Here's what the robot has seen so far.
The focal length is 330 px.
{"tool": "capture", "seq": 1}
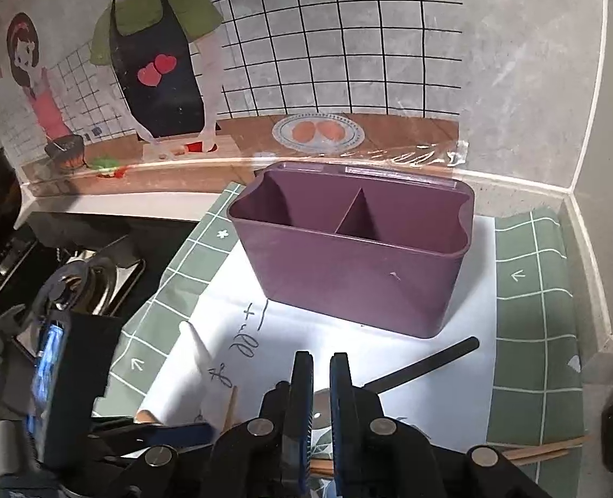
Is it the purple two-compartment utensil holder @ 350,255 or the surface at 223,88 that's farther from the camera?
The surface at 223,88 is further away.
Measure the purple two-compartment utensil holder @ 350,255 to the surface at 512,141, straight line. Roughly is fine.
~233 millimetres
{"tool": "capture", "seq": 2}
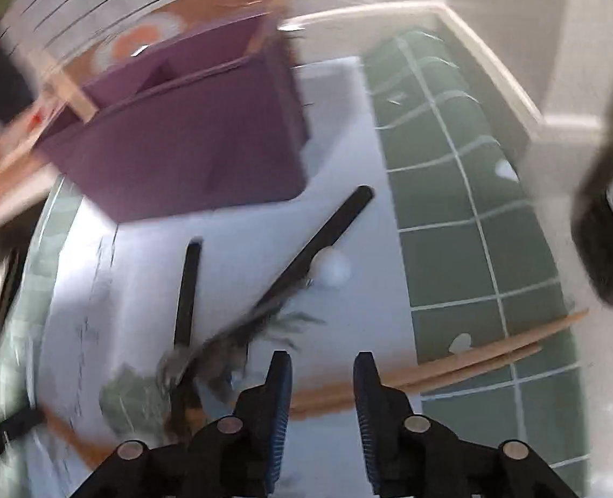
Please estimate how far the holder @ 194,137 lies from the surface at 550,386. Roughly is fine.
My estimate is 225 millimetres.
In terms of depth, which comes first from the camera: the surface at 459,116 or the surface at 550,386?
The surface at 550,386 is nearer.
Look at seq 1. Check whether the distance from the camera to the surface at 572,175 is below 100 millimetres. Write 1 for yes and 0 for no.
0
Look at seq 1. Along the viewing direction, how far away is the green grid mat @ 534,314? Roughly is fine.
It's 247 millimetres away.
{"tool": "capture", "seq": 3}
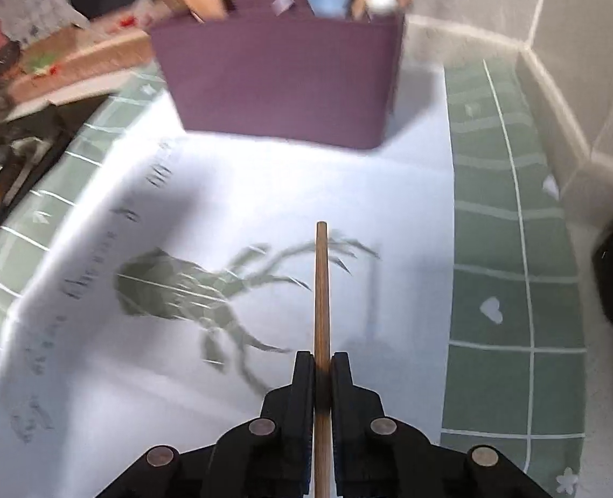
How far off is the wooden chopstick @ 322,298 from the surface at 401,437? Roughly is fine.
That's roughly 75 millimetres.
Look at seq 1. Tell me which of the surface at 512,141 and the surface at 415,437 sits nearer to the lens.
Closer: the surface at 415,437
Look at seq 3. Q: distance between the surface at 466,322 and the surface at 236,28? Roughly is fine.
Just about 224 millimetres.
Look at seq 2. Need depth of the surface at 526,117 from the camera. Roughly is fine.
The surface at 526,117 sits about 148 millimetres away.
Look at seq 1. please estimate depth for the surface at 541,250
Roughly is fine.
Its depth is about 279 millimetres.
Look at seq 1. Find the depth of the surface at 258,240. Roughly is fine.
The depth is 268 millimetres.
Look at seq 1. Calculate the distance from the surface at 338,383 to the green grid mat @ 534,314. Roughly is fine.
Close to 250 millimetres.
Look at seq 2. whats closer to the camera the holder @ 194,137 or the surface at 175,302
That would be the holder @ 194,137.
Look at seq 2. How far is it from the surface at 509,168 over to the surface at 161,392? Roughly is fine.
It's about 249 millimetres.
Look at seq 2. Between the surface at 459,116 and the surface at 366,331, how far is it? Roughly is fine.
They're about 157 millimetres apart.
